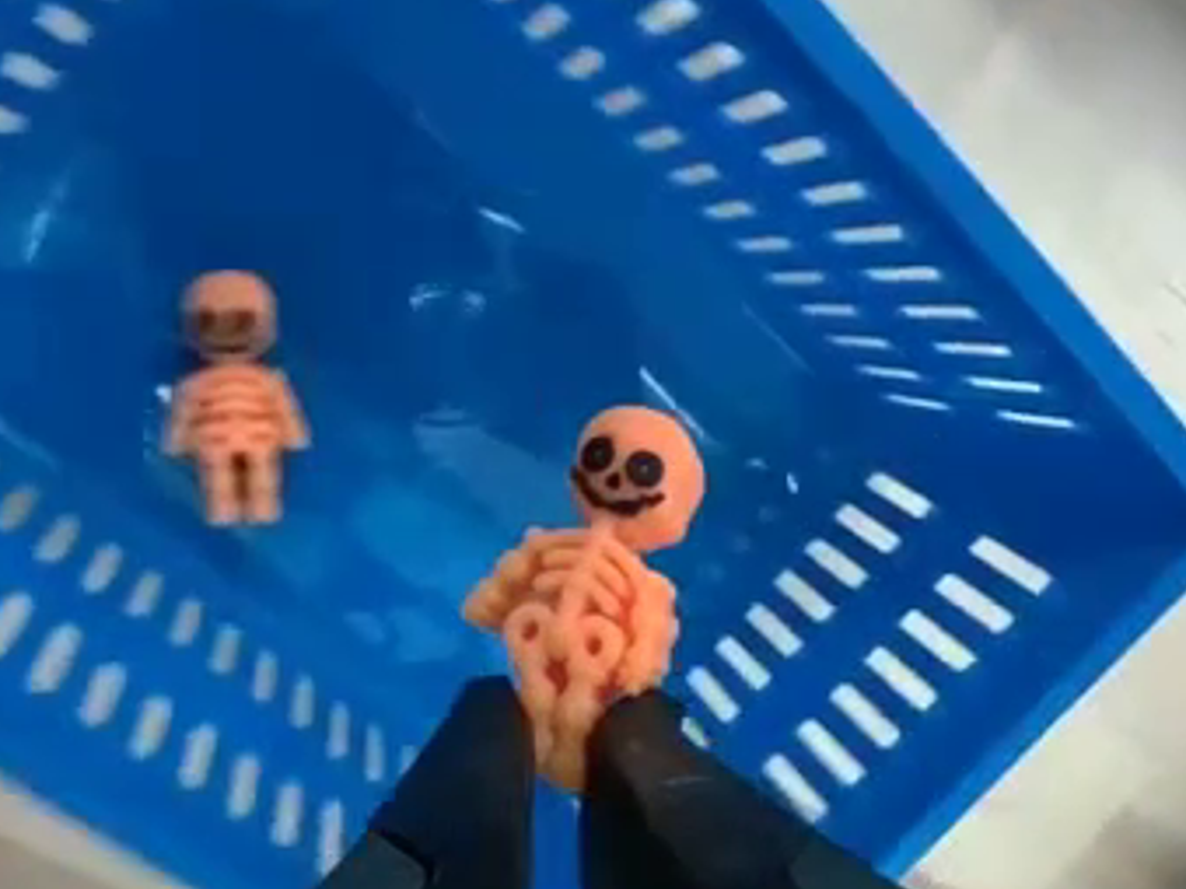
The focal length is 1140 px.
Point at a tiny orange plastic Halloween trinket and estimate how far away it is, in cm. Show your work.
Location: (575, 600)
Endpoints: (525, 539), (672, 641)
Size in pixels = sqrt((672 - 525)^2 + (641 - 539)^2) = 179 px
Actual size: about 1.7 cm
Distance from the camera = focal length * actual size / size in pixels = 1140 * 1.7 / 179 = 10.8 cm
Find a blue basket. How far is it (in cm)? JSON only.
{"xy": [586, 190], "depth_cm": 16.6}
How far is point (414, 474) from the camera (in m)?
0.177
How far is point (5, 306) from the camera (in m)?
0.158
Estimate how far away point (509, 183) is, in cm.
16.5
